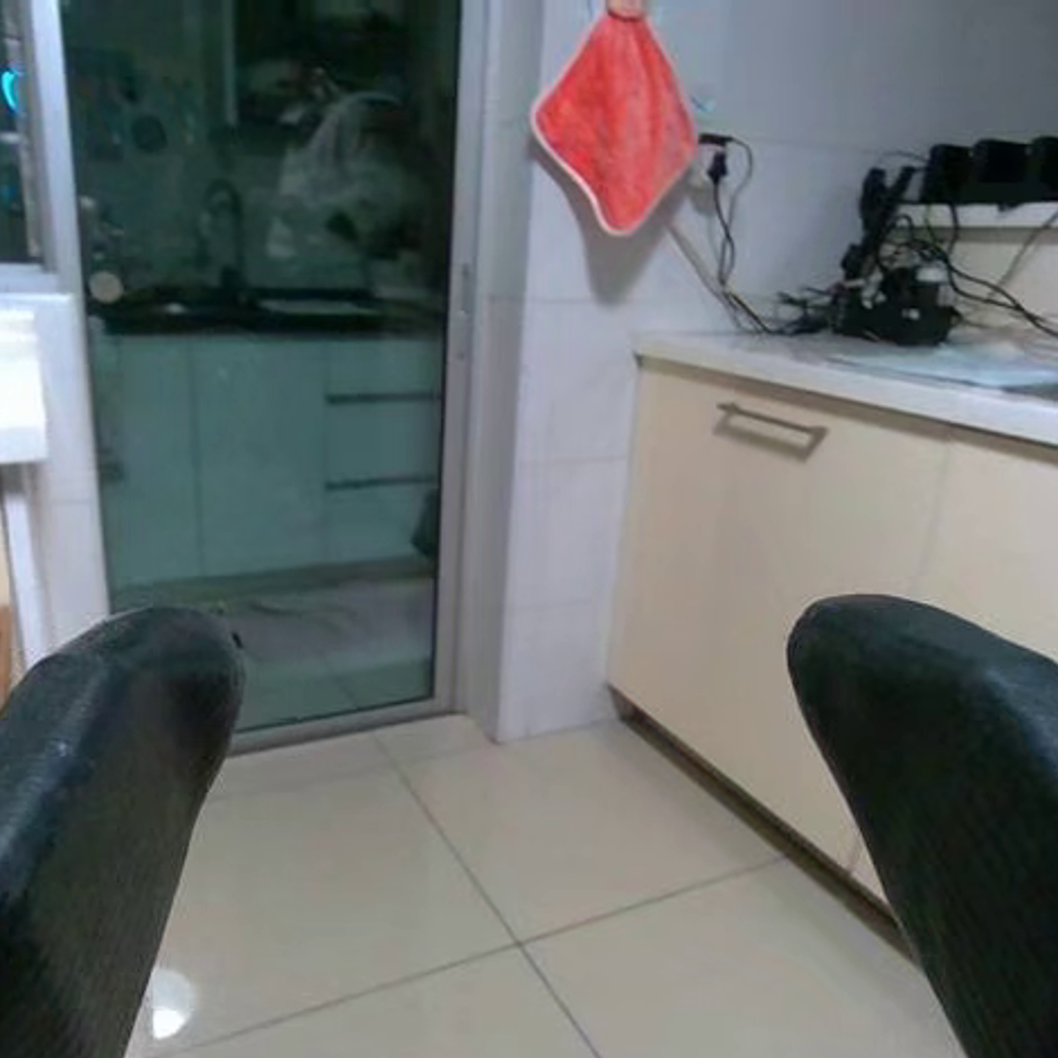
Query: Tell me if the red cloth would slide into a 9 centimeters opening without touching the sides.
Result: No.
